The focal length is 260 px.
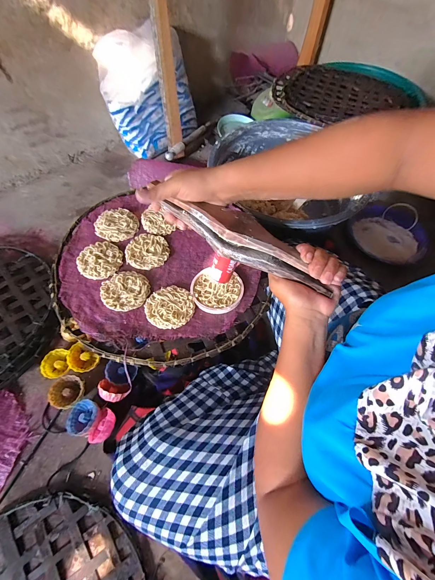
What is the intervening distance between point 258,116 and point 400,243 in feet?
2.351

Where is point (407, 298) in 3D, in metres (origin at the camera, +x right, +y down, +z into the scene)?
(0.180, 0.008, 0.246)

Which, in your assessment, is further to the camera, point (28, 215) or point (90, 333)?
point (28, 215)

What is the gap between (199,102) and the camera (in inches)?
41.48

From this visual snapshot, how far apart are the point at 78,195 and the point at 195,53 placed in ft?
2.200

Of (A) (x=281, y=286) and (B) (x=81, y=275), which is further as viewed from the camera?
(B) (x=81, y=275)

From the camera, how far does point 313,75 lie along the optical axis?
0.883m

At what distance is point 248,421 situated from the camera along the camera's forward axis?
15.73 inches

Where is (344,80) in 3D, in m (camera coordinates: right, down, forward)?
(0.427, -0.703, 0.868)

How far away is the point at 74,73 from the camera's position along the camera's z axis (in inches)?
29.51

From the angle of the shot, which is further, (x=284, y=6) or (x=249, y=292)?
(x=284, y=6)

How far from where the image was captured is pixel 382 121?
10.40 inches

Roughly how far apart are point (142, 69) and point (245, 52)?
0.471 metres

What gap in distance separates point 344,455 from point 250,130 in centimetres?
82.4

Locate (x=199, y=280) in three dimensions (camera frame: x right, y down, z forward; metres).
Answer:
(-0.031, -0.016, 0.447)

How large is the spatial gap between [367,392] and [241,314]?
0.751 ft

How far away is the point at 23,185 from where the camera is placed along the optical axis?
2.798 ft

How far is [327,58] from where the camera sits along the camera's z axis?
101.2cm

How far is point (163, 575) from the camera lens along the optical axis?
419 mm

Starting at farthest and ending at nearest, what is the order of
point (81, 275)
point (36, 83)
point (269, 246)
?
point (36, 83)
point (81, 275)
point (269, 246)

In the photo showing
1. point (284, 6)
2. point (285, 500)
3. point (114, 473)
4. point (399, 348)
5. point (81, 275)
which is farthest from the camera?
point (284, 6)

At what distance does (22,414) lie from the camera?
1.739 feet

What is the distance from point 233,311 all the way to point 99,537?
44.7 cm
